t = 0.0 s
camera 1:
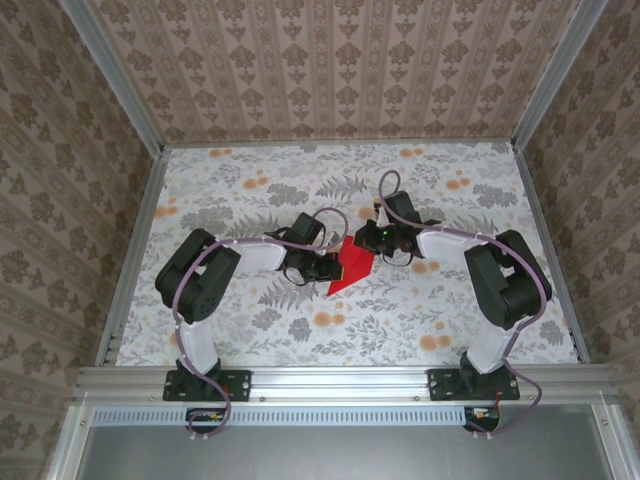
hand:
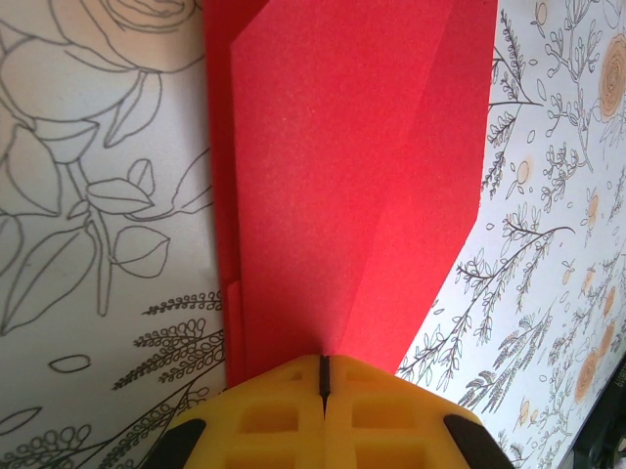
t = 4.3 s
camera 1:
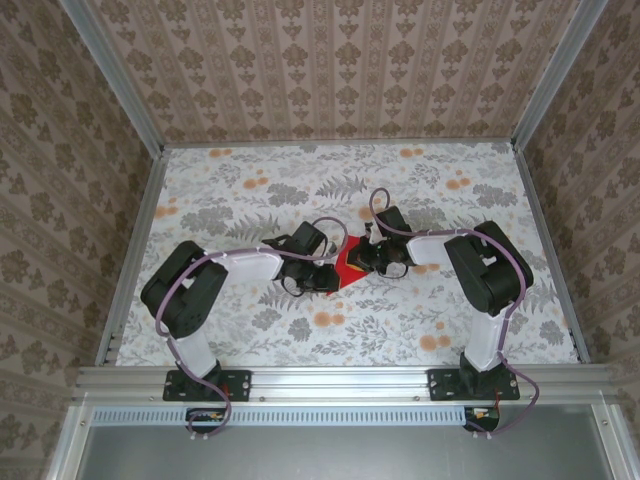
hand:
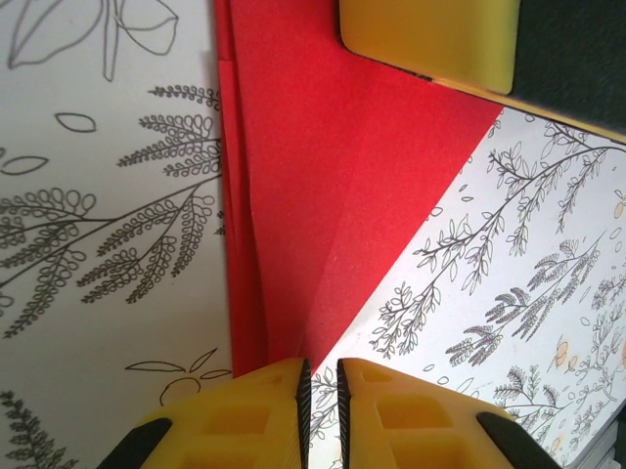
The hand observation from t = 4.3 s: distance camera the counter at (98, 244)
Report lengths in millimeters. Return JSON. {"result_mm": 68}
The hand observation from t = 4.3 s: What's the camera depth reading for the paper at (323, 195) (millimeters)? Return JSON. {"result_mm": 89}
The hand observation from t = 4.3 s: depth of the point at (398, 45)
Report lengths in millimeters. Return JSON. {"result_mm": 67}
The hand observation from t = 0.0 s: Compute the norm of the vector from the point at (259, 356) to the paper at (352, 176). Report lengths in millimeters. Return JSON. {"result_mm": 45}
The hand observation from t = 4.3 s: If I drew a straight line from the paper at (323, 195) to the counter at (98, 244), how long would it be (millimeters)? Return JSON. {"result_mm": 47}
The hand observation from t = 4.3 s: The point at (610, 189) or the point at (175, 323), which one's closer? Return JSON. {"result": "point at (175, 323)"}
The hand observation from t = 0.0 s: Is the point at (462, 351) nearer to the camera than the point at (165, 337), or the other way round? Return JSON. {"result": "point at (165, 337)"}
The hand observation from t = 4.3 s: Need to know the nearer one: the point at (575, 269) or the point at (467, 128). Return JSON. {"result": "point at (467, 128)"}
